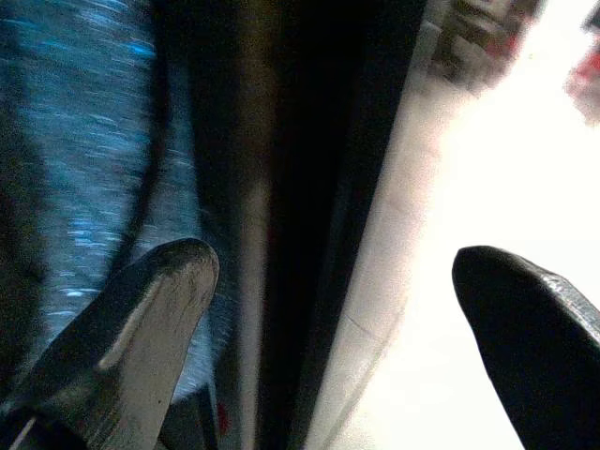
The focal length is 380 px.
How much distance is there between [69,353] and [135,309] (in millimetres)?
11

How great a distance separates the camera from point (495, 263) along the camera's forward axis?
8.7 cm

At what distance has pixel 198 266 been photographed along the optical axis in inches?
3.54

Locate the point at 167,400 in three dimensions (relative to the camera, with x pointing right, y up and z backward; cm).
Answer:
(-2.8, -3.8, -8.0)

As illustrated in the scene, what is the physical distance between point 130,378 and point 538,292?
0.248 ft

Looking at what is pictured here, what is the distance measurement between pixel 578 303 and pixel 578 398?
1.6 centimetres

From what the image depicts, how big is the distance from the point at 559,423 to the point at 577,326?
0.057 feet

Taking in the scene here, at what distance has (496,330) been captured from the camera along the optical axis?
84 millimetres

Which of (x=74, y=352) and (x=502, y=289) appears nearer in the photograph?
(x=74, y=352)

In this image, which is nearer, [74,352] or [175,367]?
[74,352]

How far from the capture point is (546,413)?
6.9 cm

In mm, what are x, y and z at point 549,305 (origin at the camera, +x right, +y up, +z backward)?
(46, -16, -70)

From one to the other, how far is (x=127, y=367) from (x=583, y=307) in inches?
3.09

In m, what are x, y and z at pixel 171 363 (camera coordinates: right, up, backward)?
(-0.027, -0.029, -0.078)

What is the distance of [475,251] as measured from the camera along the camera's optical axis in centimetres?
9.6

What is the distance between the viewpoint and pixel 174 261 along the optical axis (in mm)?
79

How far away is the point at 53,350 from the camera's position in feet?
0.201

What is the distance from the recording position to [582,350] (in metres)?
0.064

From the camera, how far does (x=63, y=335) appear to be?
0.065 metres
